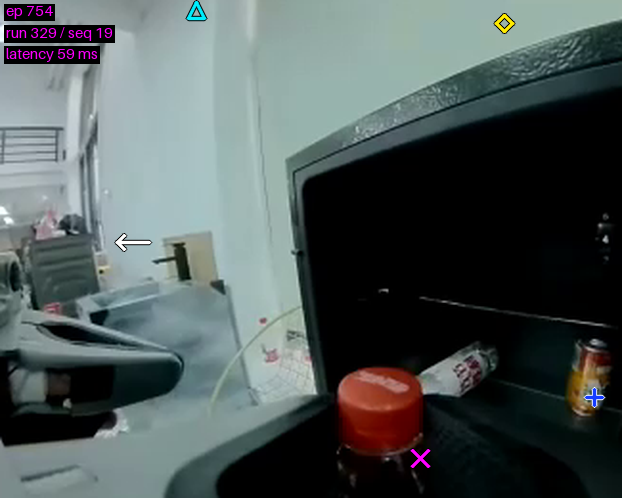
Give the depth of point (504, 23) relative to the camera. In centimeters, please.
56.2 cm

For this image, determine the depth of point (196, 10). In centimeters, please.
123.2 cm

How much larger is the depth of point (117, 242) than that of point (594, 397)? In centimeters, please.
210.6 cm

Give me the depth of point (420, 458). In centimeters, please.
8.2 cm

